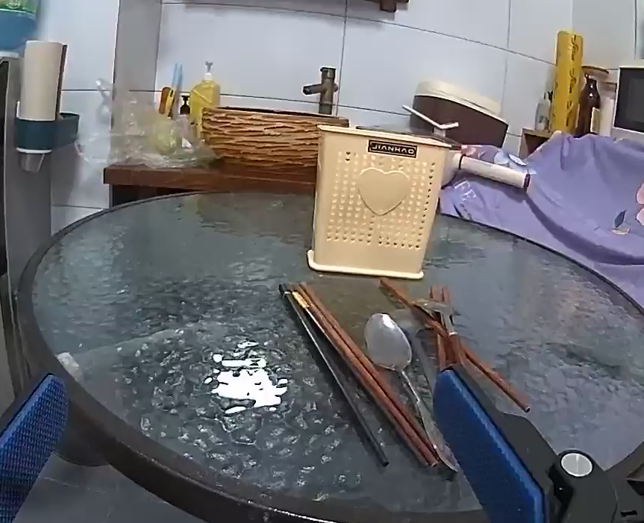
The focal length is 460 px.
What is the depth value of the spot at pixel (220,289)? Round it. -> Estimated at 43 centimeters.
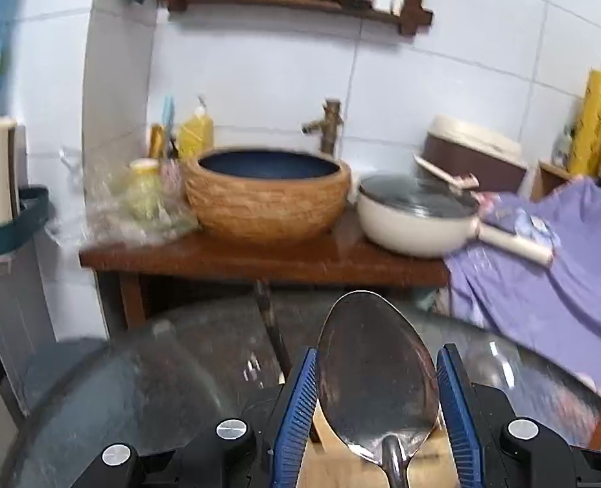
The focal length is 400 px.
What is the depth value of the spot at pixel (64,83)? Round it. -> Estimated at 66 centimeters.
